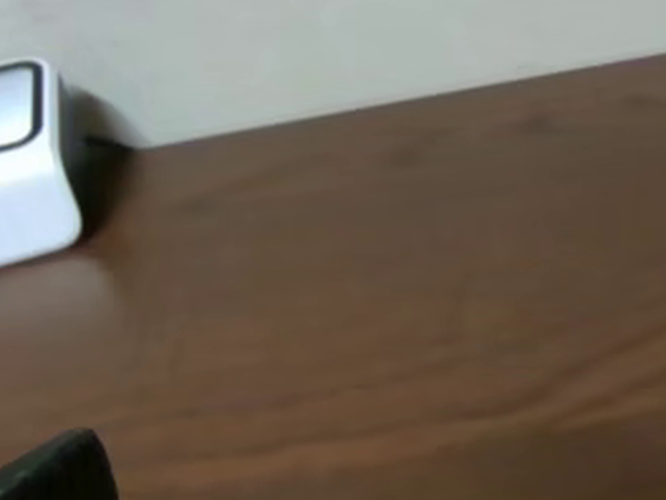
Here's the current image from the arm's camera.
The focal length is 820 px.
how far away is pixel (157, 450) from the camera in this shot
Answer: 366 mm
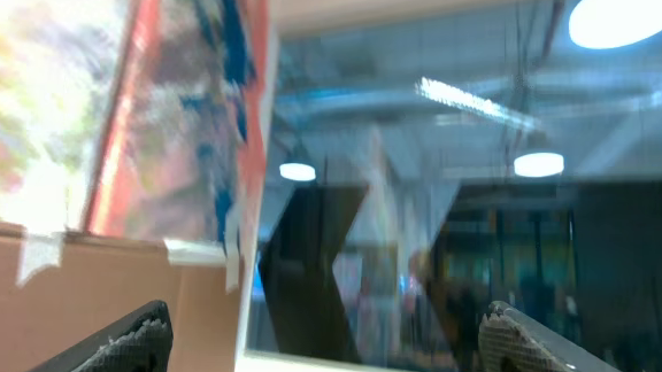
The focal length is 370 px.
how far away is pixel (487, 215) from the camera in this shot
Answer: 823 mm
